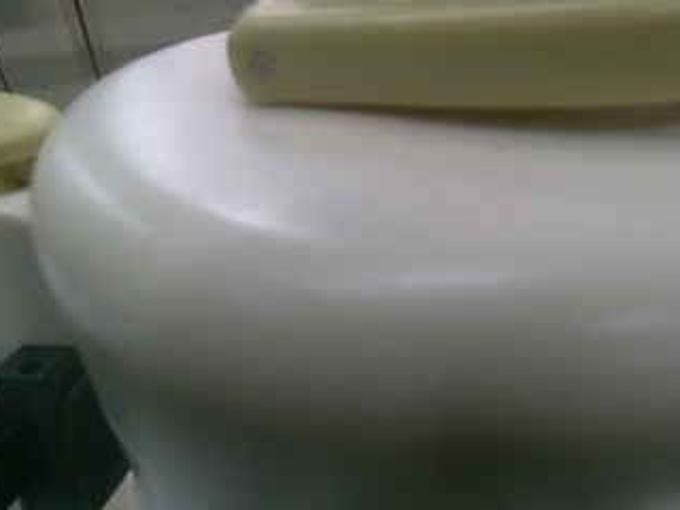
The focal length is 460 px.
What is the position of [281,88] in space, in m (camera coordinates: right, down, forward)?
(-0.008, -0.024, 0.065)

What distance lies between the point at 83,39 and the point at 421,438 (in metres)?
1.401

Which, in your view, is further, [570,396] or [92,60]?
[92,60]

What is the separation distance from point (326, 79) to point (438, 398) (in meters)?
0.044

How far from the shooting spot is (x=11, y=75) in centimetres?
109.4

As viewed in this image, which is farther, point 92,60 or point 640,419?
point 92,60

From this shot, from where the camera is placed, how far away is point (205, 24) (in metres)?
1.298

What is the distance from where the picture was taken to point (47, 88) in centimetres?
115.9

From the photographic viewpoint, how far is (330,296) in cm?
4.6

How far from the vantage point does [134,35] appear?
1.215m

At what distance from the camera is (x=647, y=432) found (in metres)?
0.045

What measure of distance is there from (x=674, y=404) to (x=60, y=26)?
55.23 inches

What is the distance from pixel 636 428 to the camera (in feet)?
0.147

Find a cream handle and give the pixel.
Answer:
[511, 54]

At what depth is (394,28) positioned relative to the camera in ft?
0.195

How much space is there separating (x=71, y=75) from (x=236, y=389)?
1.407m

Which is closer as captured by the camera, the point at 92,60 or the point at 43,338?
the point at 43,338

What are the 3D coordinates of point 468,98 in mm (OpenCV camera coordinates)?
(17, -21, 62)
